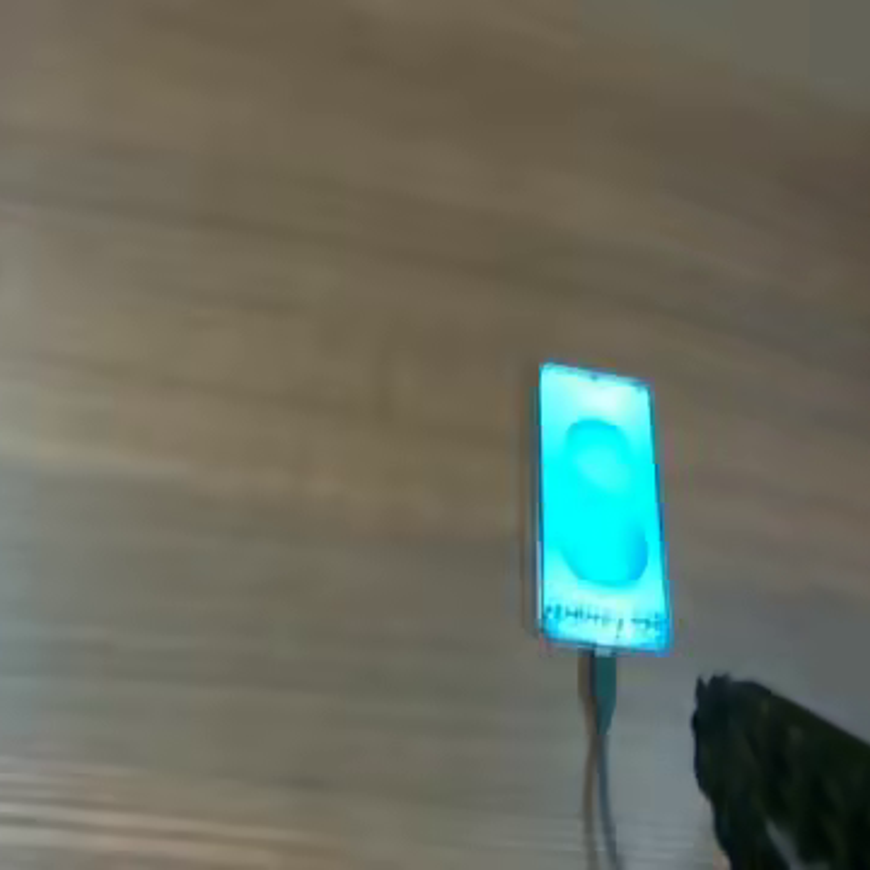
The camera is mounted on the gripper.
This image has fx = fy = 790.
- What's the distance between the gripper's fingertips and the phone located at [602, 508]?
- roughly 0.341 m
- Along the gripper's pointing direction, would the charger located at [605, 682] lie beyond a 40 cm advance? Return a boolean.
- false
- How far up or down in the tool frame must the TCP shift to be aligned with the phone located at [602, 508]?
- 0.141 m down
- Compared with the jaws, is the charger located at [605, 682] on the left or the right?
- right
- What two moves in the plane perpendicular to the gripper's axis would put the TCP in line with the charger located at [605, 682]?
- 0.125 m to the right, 0.200 m down
